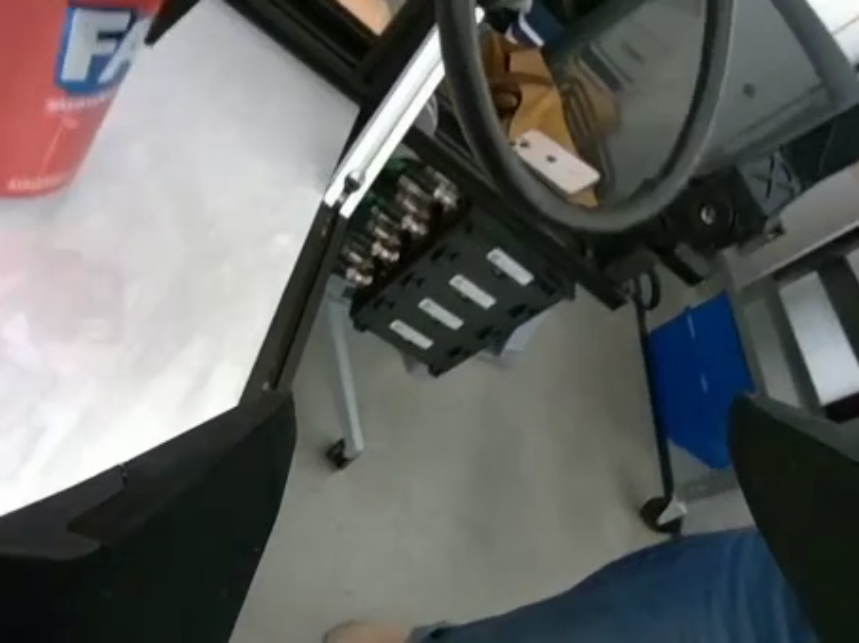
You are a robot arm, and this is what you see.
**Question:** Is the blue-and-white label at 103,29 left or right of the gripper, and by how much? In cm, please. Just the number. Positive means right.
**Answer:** -12.0

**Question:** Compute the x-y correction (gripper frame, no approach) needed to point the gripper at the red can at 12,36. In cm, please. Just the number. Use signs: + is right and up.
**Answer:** [-14.2, 7.0]

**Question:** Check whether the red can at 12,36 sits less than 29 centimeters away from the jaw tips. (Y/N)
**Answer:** Y

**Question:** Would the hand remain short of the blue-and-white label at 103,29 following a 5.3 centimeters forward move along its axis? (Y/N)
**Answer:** Y

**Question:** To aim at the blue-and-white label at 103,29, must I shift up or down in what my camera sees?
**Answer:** up

